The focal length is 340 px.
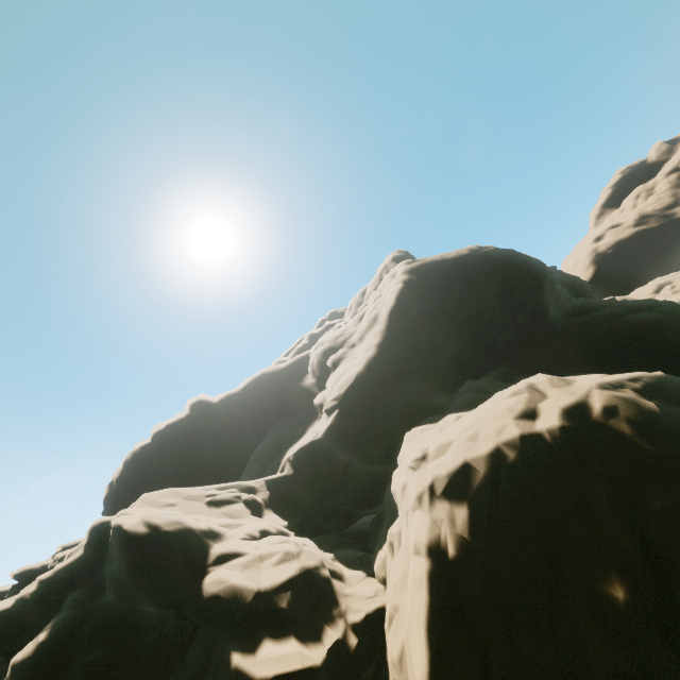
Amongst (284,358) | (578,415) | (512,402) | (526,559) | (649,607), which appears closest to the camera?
(649,607)

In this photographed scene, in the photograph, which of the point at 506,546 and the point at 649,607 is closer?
the point at 649,607

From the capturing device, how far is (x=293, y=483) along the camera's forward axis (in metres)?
18.8

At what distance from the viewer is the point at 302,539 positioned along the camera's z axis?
41.8 ft

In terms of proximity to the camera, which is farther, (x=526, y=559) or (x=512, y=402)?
(x=512, y=402)

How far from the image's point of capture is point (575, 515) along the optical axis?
7406 millimetres

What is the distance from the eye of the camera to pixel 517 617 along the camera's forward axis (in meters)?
7.00

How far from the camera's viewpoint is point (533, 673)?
21.1 feet

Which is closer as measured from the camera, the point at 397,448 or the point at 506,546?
the point at 506,546

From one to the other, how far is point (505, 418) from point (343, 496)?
31.4 ft

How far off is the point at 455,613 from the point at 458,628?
0.83 ft

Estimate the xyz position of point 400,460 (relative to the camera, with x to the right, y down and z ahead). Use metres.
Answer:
(2.29, 4.59, 12.95)

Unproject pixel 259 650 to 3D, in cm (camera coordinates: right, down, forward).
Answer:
(-169, 654, 715)

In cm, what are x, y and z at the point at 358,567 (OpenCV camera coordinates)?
(69, 842, 1256)

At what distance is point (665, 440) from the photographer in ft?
24.6

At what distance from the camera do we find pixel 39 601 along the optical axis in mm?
10750

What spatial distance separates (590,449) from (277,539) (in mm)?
9298

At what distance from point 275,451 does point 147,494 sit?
1206 cm

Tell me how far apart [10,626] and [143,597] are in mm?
6846

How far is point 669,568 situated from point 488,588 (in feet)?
10.7

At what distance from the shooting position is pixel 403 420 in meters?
16.4

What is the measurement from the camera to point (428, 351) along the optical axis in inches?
896

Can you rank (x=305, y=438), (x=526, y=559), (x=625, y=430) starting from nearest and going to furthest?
(x=526, y=559)
(x=625, y=430)
(x=305, y=438)
